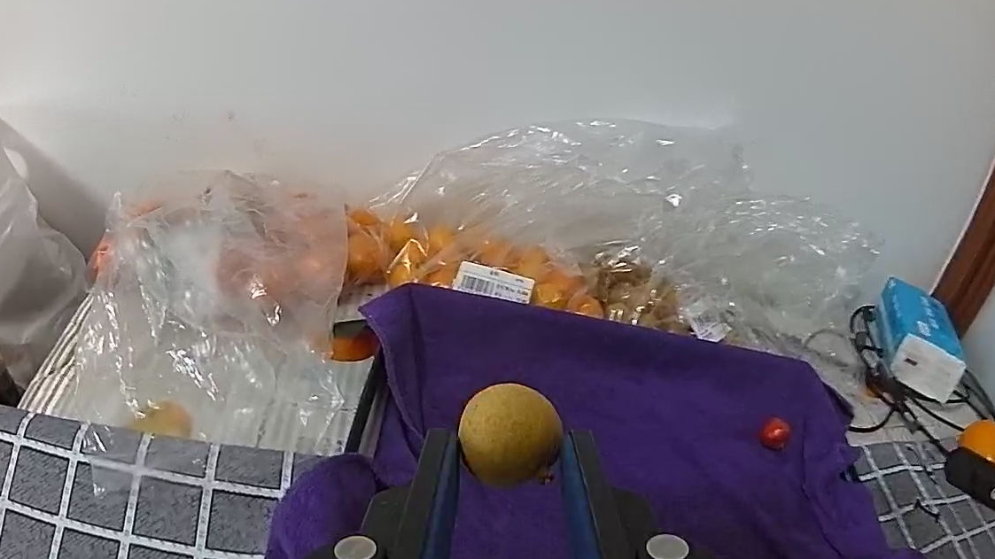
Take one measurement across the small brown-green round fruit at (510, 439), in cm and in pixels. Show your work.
Physical size ~ 2.4 cm
Edges: (510, 384), (510, 487)
Size in pixels = 487 - 384 = 103 px
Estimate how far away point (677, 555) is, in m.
0.072
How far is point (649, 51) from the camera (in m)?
0.413
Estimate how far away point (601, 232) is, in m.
0.446
